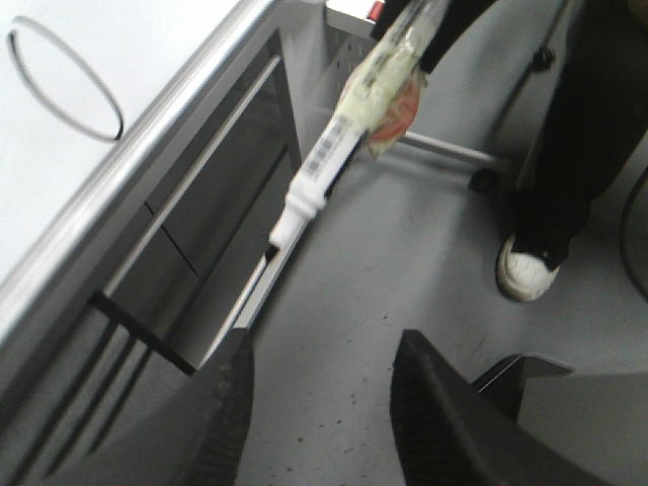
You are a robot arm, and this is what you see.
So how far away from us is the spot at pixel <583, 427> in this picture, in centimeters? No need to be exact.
64 centimeters
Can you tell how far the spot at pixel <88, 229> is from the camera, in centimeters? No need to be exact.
31 centimeters
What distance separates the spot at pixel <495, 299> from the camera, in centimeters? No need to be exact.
110 centimeters
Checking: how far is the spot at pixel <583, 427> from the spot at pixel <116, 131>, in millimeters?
648 millimeters
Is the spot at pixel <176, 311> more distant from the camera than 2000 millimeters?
no
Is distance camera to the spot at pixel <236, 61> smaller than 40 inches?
yes
